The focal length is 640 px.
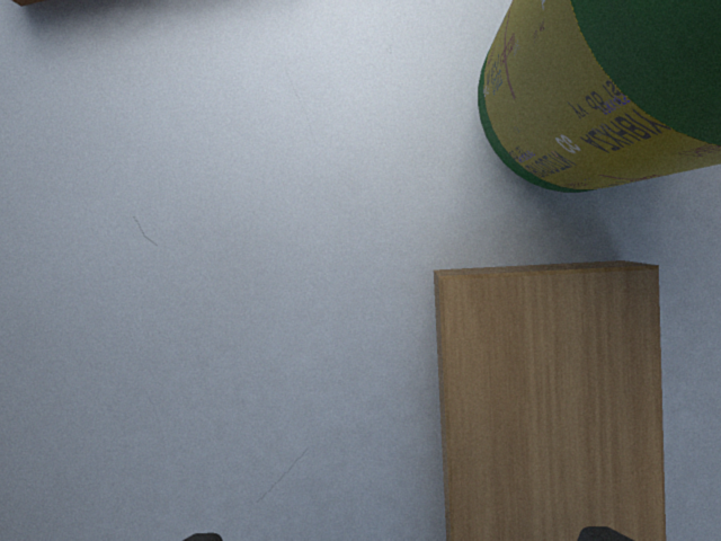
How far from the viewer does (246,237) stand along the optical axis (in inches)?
7.41

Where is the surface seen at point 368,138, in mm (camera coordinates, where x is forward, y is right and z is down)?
(184, 2, -38)

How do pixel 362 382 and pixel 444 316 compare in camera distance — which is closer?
pixel 444 316

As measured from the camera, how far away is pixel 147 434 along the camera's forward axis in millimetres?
194

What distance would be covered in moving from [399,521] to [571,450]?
0.060 metres

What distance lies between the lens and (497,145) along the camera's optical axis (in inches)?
6.84

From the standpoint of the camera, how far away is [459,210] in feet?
0.603

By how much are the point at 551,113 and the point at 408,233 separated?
2.93 inches

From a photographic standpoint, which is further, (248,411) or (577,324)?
(248,411)

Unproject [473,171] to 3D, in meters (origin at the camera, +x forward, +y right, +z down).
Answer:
(0.183, 0.032, -0.028)

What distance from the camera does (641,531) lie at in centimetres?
15.8

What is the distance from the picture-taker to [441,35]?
18.1 centimetres

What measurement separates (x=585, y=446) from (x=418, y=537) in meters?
0.061

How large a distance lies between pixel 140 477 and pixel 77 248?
0.070 meters

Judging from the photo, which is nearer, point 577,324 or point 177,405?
point 577,324

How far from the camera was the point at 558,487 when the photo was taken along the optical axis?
0.159 meters

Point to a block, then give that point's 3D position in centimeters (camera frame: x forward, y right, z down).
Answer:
(551, 400), at (15.8, 4.7, 3.2)

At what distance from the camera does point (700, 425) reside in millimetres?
183
